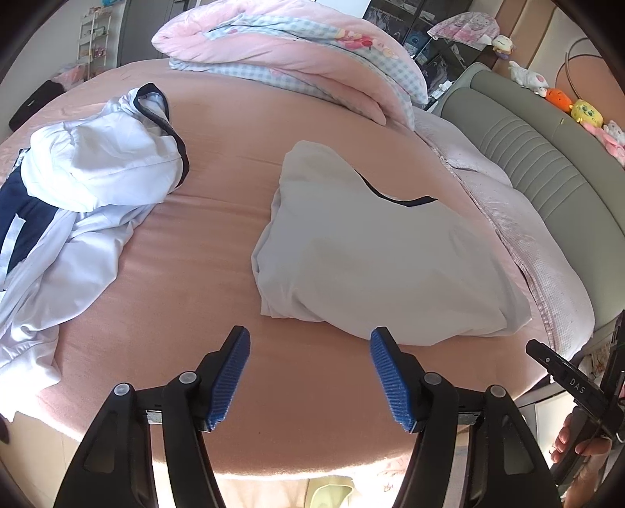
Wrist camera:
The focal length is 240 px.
Length of the straight line joining the point at (422, 361) and the point at (290, 163)? Report lengths in m. Tell me briefly.
Straight line: 0.252 m.
Give me the range from the camera to the point at (419, 284). Report lengths in m. Tell me briefly.
About 0.208 m from the camera.
The point at (312, 372): more than 0.3 m from the lens or not? True or false?
false
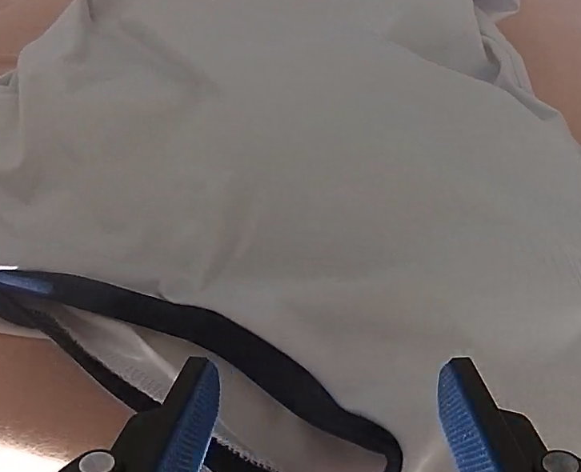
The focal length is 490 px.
Length of the straight line joining the point at (560, 6) and the point at (178, 435)? Report lengths in m. Tell me briefly.
Straight line: 0.453 m.
Give me the range from the camera to the point at (502, 14). Report lengths in m. Tell me briefly.
About 0.265 m from the camera.
The point at (330, 349): more than 0.4 m from the lens or not? True or false?
false
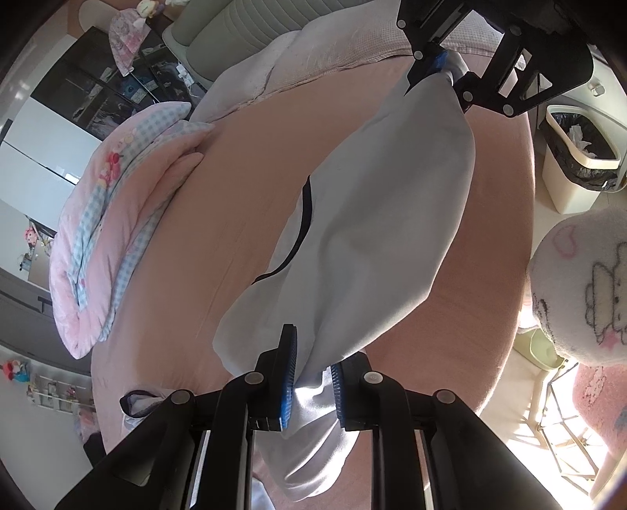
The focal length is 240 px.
Length of the straight line joining the point at (176, 238) and the point at (457, 349)? Report lengths in m. Tell me briefly.
Straight line: 0.610 m.
Give me the range from the camera to the point at (349, 110). Report lengths in m. Tell me briefly.
About 0.343 m from the camera.
The point at (187, 332): more than 0.2 m from the lens or not? True or false?
true
